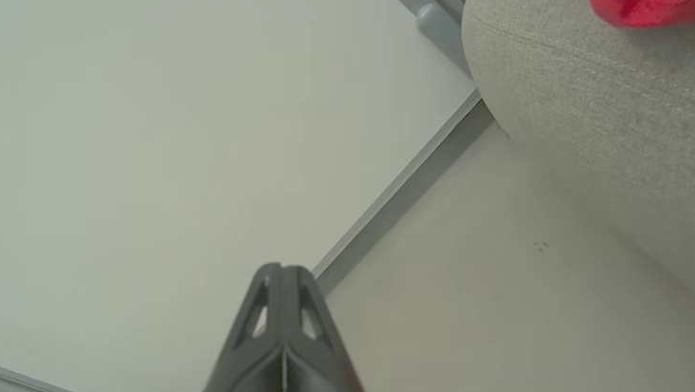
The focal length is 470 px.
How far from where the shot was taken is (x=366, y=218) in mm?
813

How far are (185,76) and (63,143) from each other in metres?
0.209

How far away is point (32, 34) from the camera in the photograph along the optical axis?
0.555 meters

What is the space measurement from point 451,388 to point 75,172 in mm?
613

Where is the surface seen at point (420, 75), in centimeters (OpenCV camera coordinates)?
(10.3, -17.2, 71.4)

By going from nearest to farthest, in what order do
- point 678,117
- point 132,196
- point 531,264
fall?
point 678,117 < point 531,264 < point 132,196

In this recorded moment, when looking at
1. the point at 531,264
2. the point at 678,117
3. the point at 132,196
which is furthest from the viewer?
the point at 132,196

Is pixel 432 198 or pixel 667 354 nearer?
pixel 667 354

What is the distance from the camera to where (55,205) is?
2.188ft

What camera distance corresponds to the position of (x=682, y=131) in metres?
0.231

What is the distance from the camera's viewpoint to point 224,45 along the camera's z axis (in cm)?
62.6

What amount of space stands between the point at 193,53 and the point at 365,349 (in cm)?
51.2

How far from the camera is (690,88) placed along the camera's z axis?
222mm

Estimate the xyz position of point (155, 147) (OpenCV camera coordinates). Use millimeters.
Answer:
(-284, -74, 666)

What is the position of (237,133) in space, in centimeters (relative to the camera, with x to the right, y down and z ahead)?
(-16.3, -9.4, 68.7)

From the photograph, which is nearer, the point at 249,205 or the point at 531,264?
the point at 531,264

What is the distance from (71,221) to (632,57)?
2.398 feet

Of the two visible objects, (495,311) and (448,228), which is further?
(448,228)

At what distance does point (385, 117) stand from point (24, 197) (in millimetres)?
573

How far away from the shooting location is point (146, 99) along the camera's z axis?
630 millimetres

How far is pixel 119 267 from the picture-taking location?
2.444ft

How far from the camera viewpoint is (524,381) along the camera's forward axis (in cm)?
53.0

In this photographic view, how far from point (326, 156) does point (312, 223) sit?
125 mm
